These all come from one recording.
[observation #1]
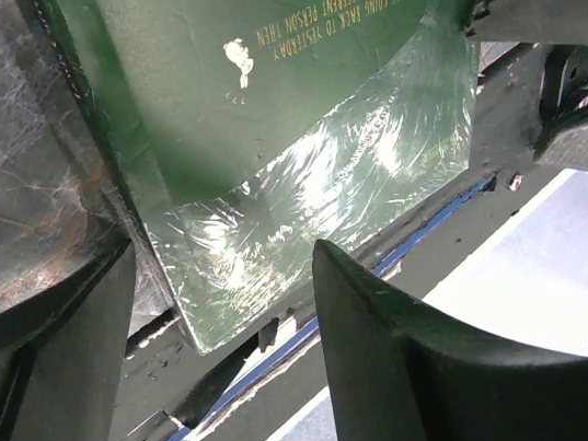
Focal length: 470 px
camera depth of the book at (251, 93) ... 0.134 m
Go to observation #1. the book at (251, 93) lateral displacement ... 0.008 m to the right
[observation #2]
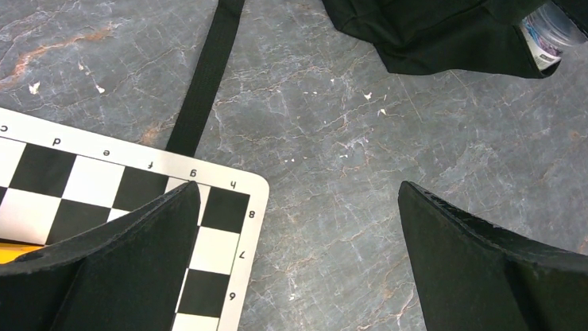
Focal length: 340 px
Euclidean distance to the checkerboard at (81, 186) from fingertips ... 0.222 m
